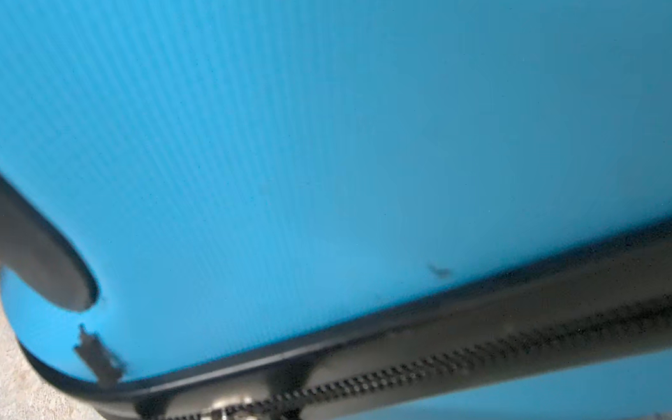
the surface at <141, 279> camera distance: 6.2 cm.
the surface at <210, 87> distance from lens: 4.4 cm.
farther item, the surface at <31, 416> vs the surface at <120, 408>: The surface at <31, 416>.
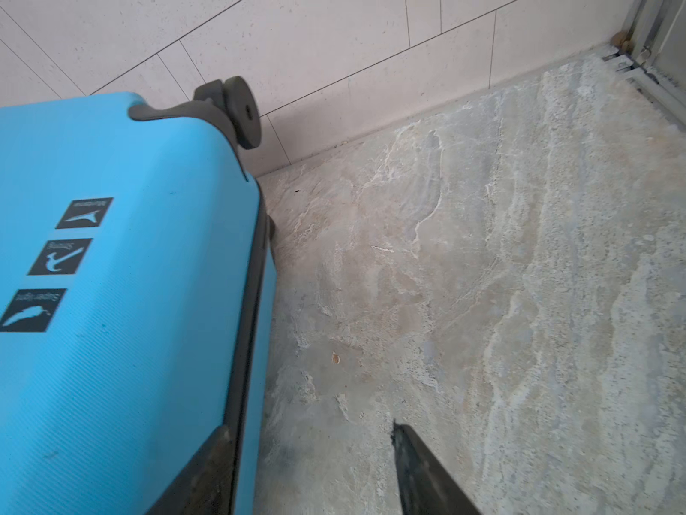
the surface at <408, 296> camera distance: 30.1 cm.
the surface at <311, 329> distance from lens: 31.2 cm.
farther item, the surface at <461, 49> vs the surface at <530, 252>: The surface at <461, 49>.
